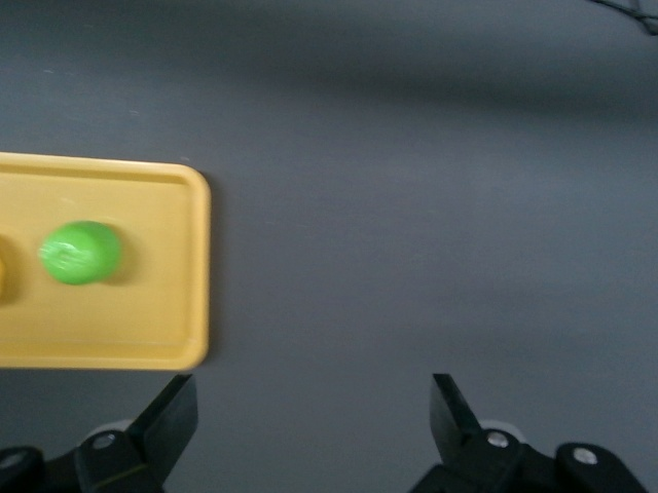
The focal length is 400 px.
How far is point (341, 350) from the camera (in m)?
0.567
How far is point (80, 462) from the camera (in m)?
0.100
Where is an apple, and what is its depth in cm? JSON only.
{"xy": [80, 253], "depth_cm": 44.1}
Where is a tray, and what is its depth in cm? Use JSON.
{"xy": [154, 319], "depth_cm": 52.9}
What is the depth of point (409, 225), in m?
0.550
